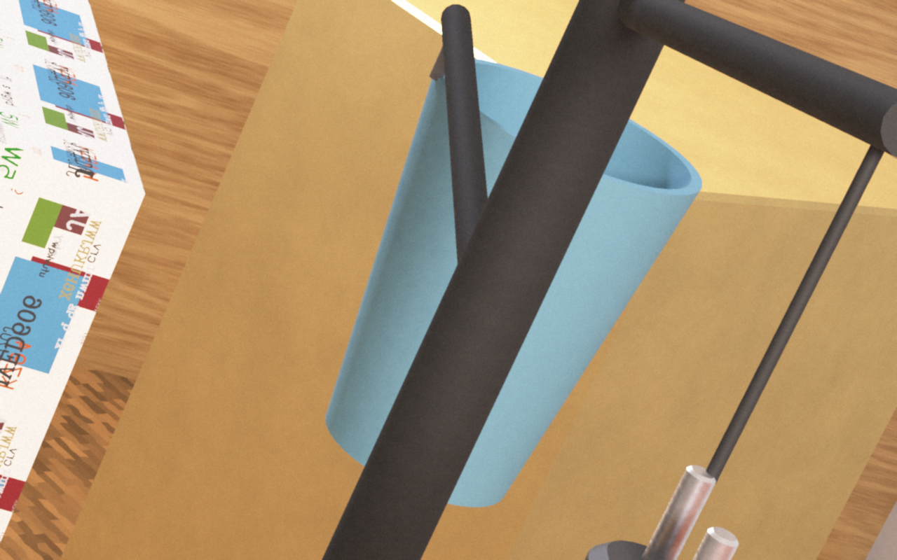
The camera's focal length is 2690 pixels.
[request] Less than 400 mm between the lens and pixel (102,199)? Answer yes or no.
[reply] No
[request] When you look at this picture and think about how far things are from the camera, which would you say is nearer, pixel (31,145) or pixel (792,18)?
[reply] Pixel (31,145)
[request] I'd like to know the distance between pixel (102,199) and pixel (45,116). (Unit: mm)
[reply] 31 mm
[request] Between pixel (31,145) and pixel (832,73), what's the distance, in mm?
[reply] 269 mm
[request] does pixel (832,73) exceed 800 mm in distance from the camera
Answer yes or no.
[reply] No
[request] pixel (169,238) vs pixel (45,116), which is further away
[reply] Pixel (169,238)
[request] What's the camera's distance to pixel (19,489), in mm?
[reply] 622 mm
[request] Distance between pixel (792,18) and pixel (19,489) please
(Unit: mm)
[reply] 3207 mm
